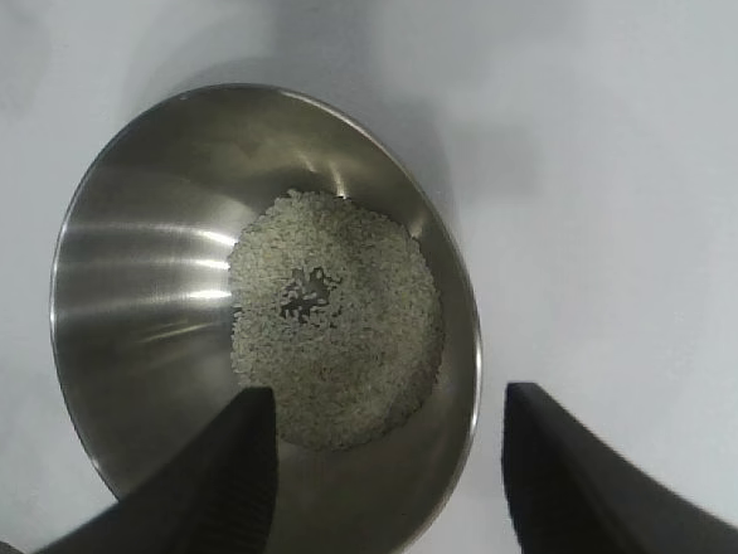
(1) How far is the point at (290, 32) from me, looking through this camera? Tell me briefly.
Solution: In this image, the depth of the point at (290, 32) is roughly 34.1 centimeters.
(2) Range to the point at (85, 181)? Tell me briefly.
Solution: The distance between the lens and the point at (85, 181) is 26.9 centimeters.
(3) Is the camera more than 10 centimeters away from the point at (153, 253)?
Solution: yes
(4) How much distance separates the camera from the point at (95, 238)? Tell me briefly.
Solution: The point at (95, 238) is at a depth of 28.5 centimeters.
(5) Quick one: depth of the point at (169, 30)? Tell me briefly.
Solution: The distance between the lens and the point at (169, 30) is 36.6 centimeters.
